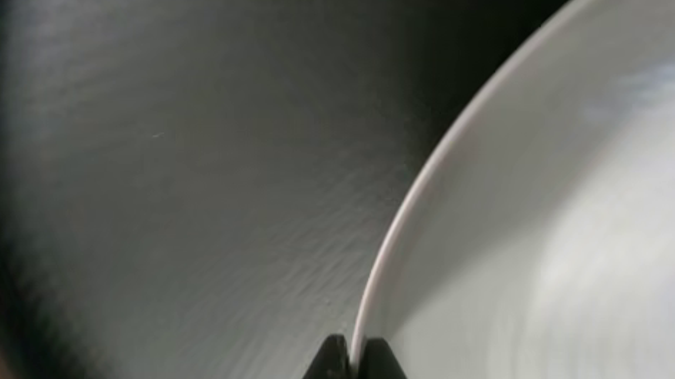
(1) Would you say the spot at pixel <220, 130> lies more than 200 mm from where the camera is? Write 1 for yes and 0 for no.
Solution: 0
(2) How far is the spot at pixel <189, 3> from me, looking through this camera?
Solution: Approx. 128 mm.
(3) what is distance of the spot at pixel <344, 252> to the camera
Solution: Approx. 148 mm.
(4) How long would a straight line from the spot at pixel <126, 358> to the spot at pixel <326, 126> be?
Solution: Approx. 131 mm.
(5) Which lies at the greater depth: the spot at pixel <668, 111> or the spot at pixel <326, 126>?
Solution: The spot at pixel <326, 126>.
(6) Give me the depth of the spot at pixel <243, 204>.
Solution: Approx. 149 mm.
(7) Tell me the distance between the camera and the spot at pixel <126, 358>.
Solution: Approx. 188 mm.
